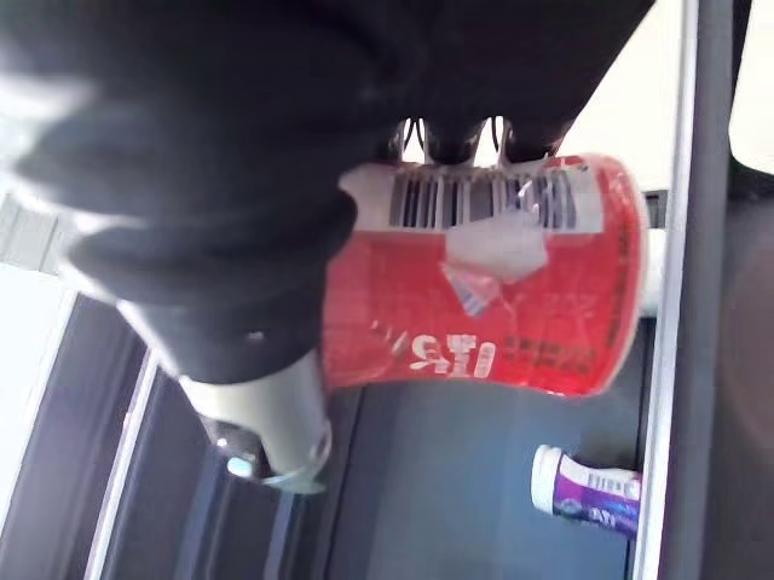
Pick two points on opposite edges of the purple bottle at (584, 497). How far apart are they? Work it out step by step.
Physical span ≈ 4.4 cm
Opposite edges: (578, 520), (593, 468)
Apparent span = √((593 − 578)² + (520 − 468)²) = 54 px
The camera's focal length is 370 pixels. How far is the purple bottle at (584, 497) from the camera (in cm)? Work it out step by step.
Distance from the camera = focal length × physical span ÷ apparent span = 370 × 4.4 ÷ 54 = 30.1 cm
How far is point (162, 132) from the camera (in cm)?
4.1
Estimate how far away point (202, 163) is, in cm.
4.4
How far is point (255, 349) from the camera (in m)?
0.07
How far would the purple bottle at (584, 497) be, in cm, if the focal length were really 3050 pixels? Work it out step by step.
Distance from the camera = focal length × physical span ÷ apparent span = 3050 × 4.4 ÷ 54 = 248.5 cm
